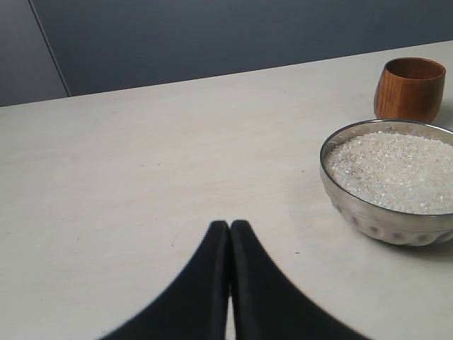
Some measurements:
Query: is the bowl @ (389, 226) more right than the gripper fingers
Result: yes
Query: can u tell if the rice is left or right of gripper
Reply in plain English.
Result: Easy: right.
Query: I need to line up with the wooden cup. How far sideways? Reply in plain English.
Result: 21.0 centimeters right or so.
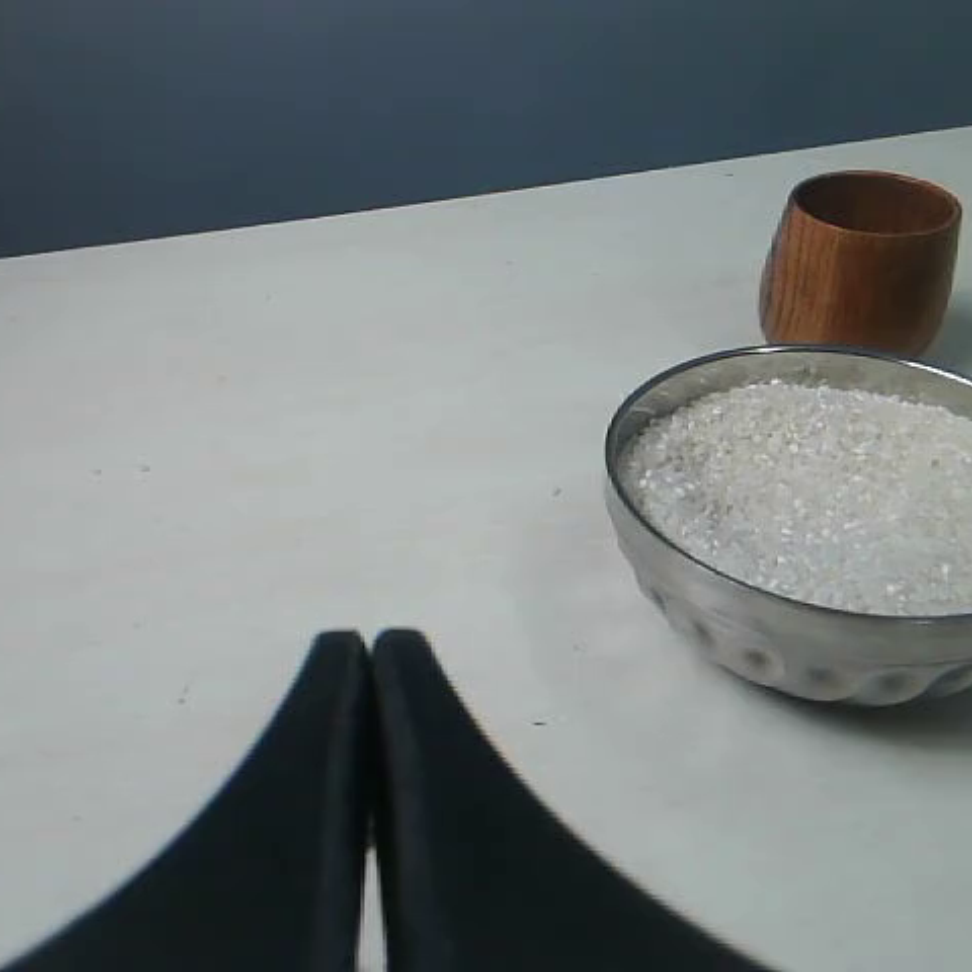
Query: is the wooden cup more right than the gripper fingers
Result: yes
Query: can u tell if the bowl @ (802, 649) is left or right of gripper
Reply in plain English.
Result: Easy: right.
